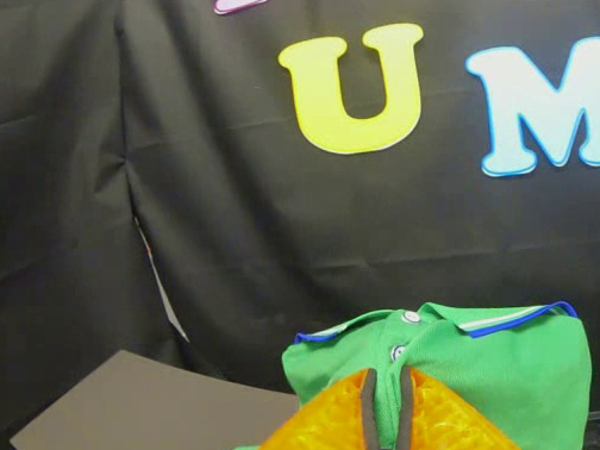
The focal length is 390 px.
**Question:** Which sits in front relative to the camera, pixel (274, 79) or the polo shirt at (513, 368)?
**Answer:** polo shirt at (513, 368)

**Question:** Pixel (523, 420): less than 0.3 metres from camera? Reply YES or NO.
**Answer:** YES

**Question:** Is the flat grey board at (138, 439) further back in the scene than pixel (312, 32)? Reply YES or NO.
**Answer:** NO

